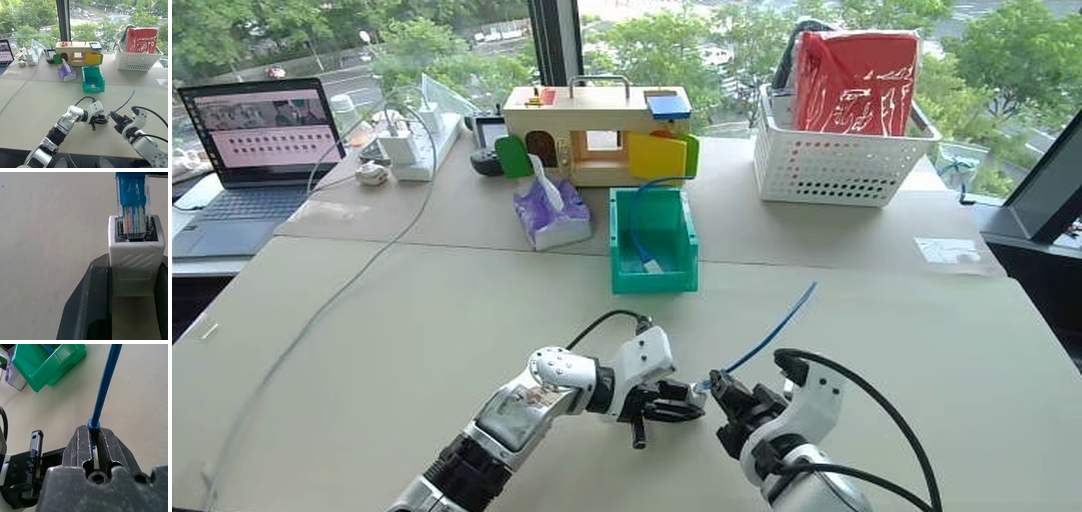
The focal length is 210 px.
pixel (x=51, y=196)-the white coupler seen at (x=134, y=261) closer to camera: the white coupler seen at (x=134, y=261)
pixel (x=66, y=306) vs pixel (x=22, y=181) nearer: pixel (x=66, y=306)
camera-to-pixel (x=31, y=180) distance: 14.6 cm
